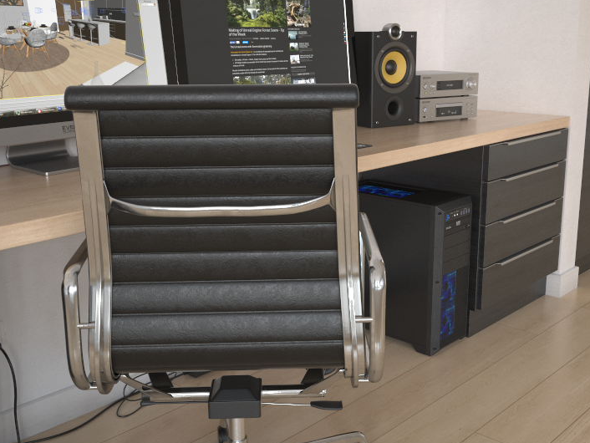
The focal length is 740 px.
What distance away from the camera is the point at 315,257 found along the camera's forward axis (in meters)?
1.36

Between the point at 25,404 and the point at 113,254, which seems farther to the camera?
the point at 25,404

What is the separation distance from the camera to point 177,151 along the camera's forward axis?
1.25 m

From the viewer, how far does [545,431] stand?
6.66ft

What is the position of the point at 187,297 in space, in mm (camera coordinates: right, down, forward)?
(-198, 139, 1375)

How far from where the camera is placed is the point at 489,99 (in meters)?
3.12

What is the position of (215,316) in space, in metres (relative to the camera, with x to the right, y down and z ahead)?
(-0.15, 0.18, 1.38)

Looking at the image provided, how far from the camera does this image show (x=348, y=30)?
2490mm

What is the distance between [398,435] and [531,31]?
1750mm

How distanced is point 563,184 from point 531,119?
0.34 metres

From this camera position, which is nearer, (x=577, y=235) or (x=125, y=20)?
(x=125, y=20)

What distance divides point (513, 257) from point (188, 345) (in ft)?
5.40

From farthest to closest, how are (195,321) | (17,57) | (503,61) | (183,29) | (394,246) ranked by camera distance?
(503,61) → (394,246) → (183,29) → (17,57) → (195,321)

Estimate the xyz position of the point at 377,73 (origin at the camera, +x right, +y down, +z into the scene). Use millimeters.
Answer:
(281, -507, 2520)

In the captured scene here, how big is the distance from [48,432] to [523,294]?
1.83 meters

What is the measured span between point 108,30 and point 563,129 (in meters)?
1.82

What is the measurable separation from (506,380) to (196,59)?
1370 mm

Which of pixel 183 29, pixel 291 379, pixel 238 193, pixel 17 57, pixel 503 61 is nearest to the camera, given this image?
pixel 238 193

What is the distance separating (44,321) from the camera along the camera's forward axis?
2.05 m

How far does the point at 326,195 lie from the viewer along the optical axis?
126cm

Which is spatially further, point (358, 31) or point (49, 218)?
point (358, 31)

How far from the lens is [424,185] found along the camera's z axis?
2671mm

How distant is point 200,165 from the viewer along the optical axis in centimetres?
126
